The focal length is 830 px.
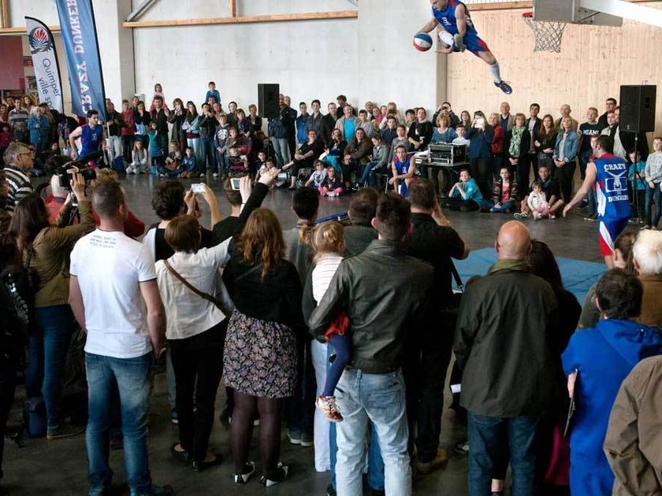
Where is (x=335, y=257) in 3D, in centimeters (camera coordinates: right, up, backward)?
(2, -4, -369)

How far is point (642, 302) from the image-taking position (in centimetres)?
343

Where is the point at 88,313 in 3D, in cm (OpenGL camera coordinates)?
(-110, -30, -384)

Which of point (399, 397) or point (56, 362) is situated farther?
point (56, 362)

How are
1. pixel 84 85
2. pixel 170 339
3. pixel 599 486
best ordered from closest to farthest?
pixel 599 486
pixel 170 339
pixel 84 85

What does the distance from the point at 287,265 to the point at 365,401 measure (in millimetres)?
765

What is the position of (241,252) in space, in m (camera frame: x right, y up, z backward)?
(-0.42, -0.02, -3.91)

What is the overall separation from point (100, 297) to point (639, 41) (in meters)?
12.1

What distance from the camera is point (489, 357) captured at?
335cm

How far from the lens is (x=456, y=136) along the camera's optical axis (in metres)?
13.8

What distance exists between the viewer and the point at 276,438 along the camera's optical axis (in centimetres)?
410

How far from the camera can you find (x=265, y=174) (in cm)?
485

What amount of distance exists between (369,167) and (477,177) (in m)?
2.08

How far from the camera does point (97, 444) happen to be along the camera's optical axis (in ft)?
13.0

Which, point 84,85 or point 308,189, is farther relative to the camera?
point 84,85

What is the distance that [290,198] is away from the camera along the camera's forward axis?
46.5 ft

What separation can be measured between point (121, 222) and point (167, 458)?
1452 millimetres

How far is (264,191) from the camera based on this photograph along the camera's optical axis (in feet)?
15.3

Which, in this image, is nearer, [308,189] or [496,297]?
[496,297]

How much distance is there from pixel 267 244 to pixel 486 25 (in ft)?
41.5

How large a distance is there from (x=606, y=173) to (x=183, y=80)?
14699 millimetres

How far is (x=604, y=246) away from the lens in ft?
23.9

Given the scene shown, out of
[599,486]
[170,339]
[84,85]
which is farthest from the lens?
[84,85]
